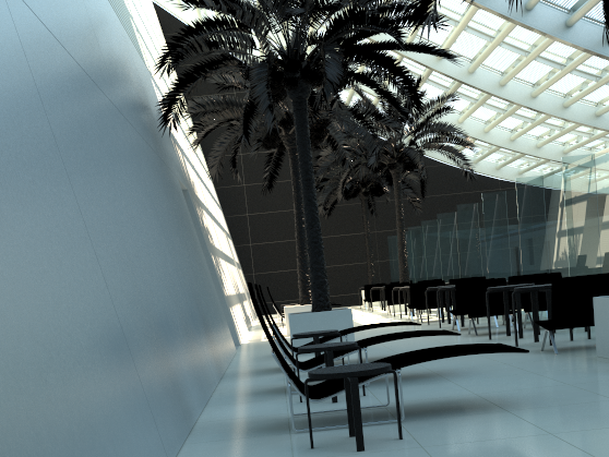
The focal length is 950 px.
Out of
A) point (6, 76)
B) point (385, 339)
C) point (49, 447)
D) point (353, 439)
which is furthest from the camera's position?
point (385, 339)

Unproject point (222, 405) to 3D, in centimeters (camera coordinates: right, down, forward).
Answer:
(-81, 172, 921)

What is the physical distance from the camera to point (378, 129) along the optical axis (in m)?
28.3

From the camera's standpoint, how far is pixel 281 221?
40268 millimetres

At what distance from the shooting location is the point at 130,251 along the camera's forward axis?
778 cm

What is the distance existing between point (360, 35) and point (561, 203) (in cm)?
464

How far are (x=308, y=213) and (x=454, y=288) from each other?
13.1ft

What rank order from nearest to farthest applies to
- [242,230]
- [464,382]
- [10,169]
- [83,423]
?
[83,423] → [10,169] → [464,382] → [242,230]

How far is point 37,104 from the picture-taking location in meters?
5.99

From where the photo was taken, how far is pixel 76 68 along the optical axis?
28.0 feet

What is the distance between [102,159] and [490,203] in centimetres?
1399

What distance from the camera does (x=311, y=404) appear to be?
8602 mm

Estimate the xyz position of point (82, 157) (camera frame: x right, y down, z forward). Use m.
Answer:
(-1.59, -0.50, 7.01)

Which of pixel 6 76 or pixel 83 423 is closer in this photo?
pixel 83 423

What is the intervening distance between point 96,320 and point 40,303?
3.73 ft

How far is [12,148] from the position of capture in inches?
190

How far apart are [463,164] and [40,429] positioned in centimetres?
2645

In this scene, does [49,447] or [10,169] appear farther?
[10,169]

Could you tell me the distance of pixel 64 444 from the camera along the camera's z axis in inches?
149

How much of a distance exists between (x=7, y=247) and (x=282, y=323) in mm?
24355

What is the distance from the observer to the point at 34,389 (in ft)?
11.9

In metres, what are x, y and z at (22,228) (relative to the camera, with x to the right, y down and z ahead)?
(-1.29, 0.00, 4.42)
